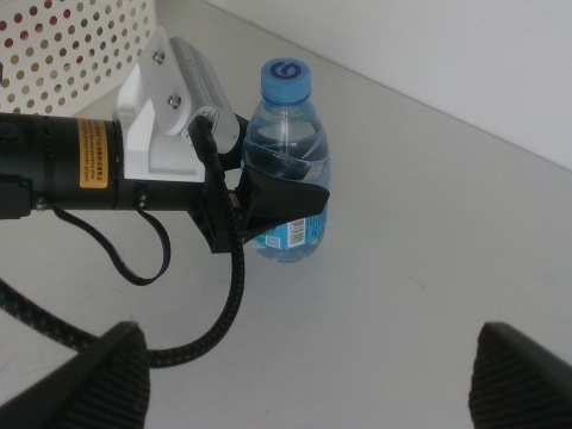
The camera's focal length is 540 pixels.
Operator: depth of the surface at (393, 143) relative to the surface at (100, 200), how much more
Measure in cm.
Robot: Approx. 24.2 centimetres
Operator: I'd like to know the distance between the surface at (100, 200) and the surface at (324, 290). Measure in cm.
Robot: Approx. 19.1 centimetres
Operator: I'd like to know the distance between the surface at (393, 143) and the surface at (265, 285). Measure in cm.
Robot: Approx. 22.0 centimetres
